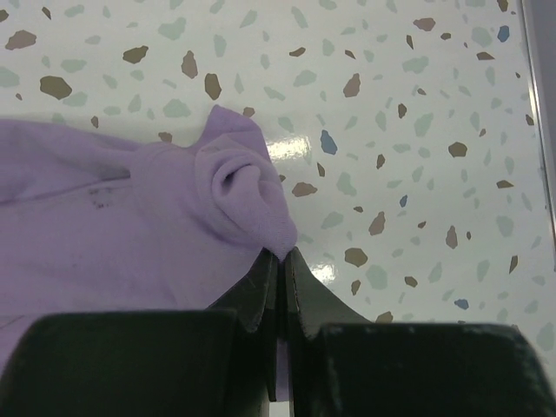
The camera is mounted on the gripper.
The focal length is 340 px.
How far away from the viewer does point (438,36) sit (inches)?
11.8 inches

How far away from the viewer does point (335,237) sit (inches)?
11.4 inches

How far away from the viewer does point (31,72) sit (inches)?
9.5 inches

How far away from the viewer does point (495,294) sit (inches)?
12.7 inches

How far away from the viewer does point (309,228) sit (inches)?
11.2 inches

